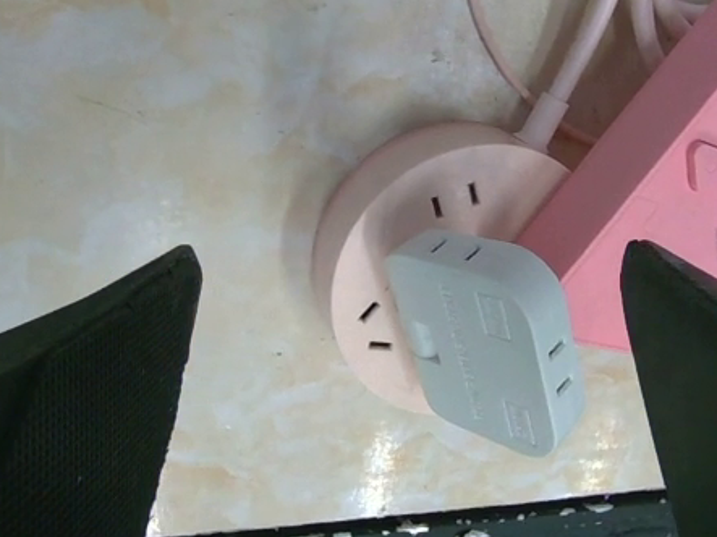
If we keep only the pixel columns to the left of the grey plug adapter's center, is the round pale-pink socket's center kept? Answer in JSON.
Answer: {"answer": "yes"}
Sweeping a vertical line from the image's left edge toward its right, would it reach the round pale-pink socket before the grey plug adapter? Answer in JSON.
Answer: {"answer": "yes"}
